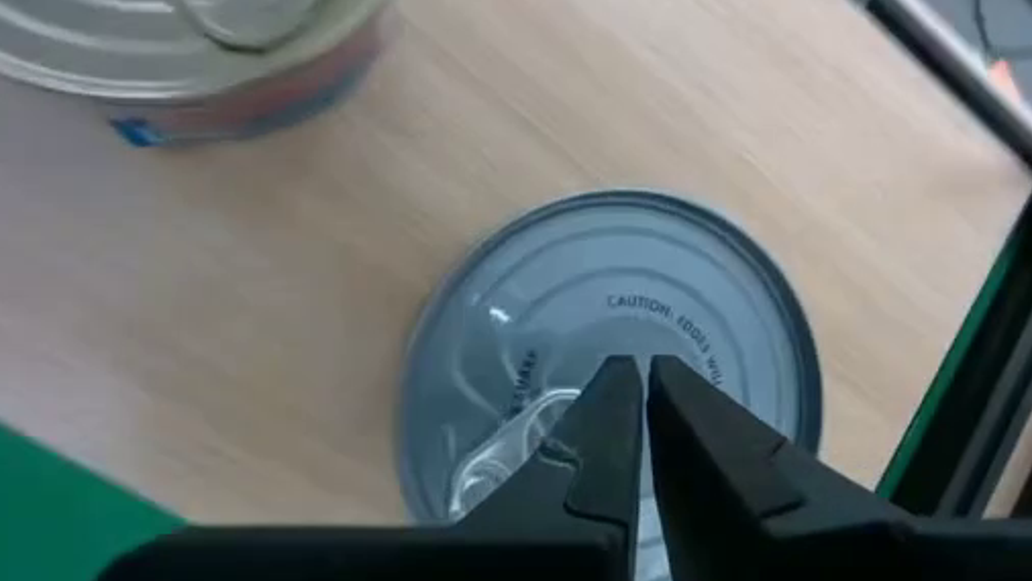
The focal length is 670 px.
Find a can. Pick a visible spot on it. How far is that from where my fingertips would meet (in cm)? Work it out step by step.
Where the fingertips would meet: at (657, 389), depth: about 10.9 cm
Can: at (621, 274), depth: about 15.4 cm
Ahead = object depth - fingertip depth = 15.4 - 10.9 = 4.5 cm
Right of the fingertips: about -0.4 cm
Down from the fingertips: about -1.9 cm
Total distance = sqrt(ahead^2 + right^2 + down^2) = sqrt(4.5^2 + (-0.4)^2 + (-1.9)^2) = 4.9 cm
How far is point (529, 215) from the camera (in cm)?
15.2
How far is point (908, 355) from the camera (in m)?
0.18
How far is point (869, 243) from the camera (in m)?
0.18
